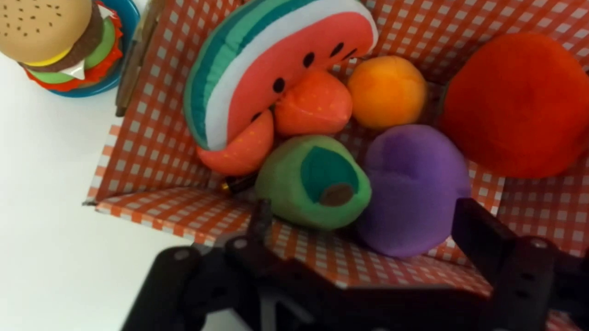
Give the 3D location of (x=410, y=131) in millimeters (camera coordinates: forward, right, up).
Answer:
(204, 69, 21)

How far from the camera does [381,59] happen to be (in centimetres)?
22.2

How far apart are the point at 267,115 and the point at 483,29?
14.1 cm

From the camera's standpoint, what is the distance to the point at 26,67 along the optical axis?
0.23 meters

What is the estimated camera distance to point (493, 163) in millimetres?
189

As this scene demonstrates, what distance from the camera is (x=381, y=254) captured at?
0.20m

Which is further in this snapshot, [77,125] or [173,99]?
[77,125]

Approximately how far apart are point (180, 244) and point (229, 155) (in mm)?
99

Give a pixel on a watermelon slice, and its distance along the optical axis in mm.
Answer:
(276, 69), 167 mm

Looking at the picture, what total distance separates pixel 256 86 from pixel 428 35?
0.13 m

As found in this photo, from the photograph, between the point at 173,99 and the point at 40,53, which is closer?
the point at 173,99

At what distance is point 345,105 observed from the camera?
213mm

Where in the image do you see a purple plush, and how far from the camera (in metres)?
[414,198], 0.183 metres

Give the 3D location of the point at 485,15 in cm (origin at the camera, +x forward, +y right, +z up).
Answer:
(19.6, 11.0, 8.8)

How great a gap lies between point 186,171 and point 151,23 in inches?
3.59

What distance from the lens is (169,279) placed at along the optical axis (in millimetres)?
96

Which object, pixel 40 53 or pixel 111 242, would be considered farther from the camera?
pixel 111 242

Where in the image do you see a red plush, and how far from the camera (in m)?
(515, 105), 0.170 m

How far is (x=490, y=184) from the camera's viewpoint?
0.25 meters

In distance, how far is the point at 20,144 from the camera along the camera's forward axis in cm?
26.3

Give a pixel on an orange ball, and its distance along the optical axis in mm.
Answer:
[386, 92], 215 mm
